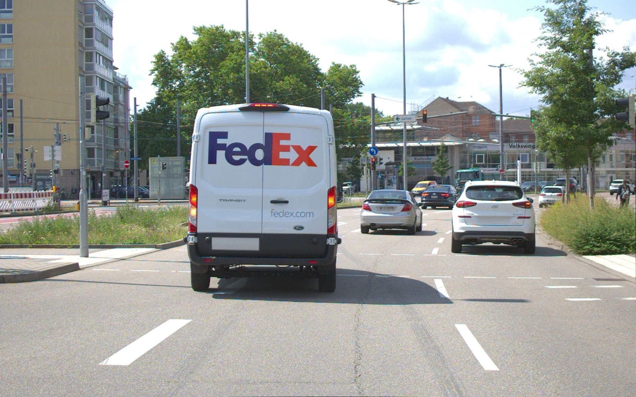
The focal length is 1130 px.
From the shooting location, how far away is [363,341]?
11.0 metres

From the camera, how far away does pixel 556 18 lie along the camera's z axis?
30310mm

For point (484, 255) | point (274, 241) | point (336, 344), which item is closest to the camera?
point (336, 344)

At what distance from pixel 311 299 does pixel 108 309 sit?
2803 millimetres

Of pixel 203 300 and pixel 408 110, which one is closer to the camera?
pixel 203 300

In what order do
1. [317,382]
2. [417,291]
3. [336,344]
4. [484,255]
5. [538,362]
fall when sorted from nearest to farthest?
[317,382] → [538,362] → [336,344] → [417,291] → [484,255]

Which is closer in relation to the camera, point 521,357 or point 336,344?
point 521,357

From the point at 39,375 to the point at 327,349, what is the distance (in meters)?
2.74

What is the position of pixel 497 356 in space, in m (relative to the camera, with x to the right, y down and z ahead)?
(1.61, 1.43, 10.07)

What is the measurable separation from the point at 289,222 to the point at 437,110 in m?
59.7

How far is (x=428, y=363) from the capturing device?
9.67 meters

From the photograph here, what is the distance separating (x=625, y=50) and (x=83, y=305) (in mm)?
19962

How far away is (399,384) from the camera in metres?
8.68

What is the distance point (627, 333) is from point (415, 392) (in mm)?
4167

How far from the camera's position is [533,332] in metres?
11.8

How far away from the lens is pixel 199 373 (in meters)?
9.04

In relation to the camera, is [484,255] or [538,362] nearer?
[538,362]

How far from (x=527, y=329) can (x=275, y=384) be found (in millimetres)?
4378

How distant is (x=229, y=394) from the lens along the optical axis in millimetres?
8154

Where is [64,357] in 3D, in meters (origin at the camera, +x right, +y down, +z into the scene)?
(-2.14, 1.38, 9.65)

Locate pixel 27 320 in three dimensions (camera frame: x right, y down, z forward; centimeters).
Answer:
(-312, 136, 1228)

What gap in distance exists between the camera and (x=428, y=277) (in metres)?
18.8

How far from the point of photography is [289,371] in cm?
916
